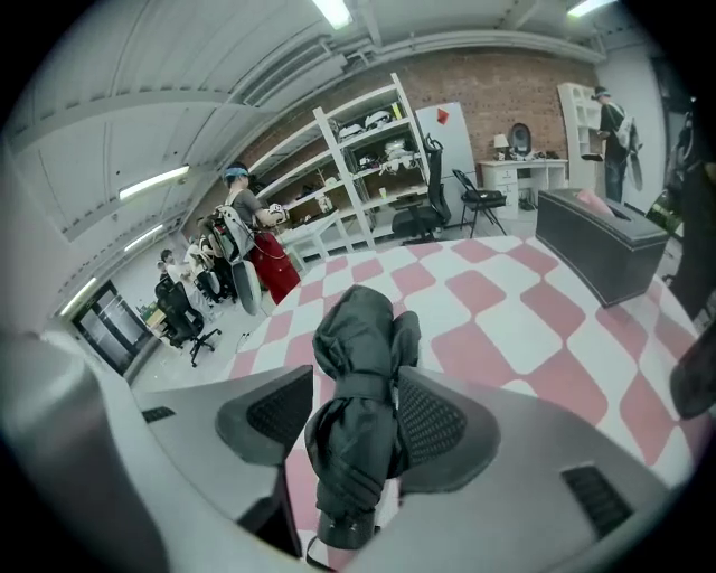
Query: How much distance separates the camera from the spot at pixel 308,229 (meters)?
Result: approximately 1.354 m
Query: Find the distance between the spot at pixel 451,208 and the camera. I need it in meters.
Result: approximately 1.942 m
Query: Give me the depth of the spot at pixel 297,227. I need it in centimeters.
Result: approximately 175.0 cm
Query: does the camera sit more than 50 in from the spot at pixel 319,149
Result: yes
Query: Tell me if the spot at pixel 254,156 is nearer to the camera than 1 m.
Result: no
